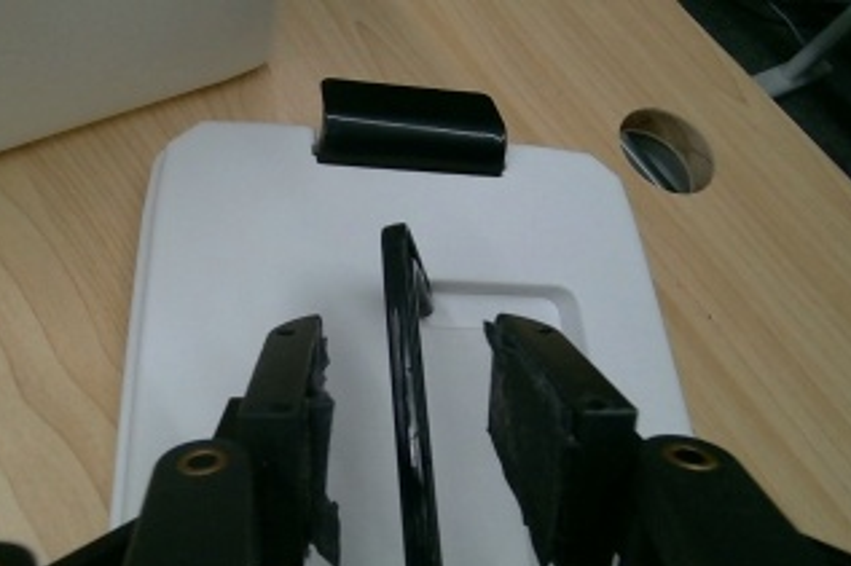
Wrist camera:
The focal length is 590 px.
Picture the camera frozen in place: which way must the lid move to reach the horizontal centre of the image?
right
Find the lid in the image. Is the black clip to the right or left of it?
right
Tell me whether the black clip needs to go down or up in the image to reach the lid.
down
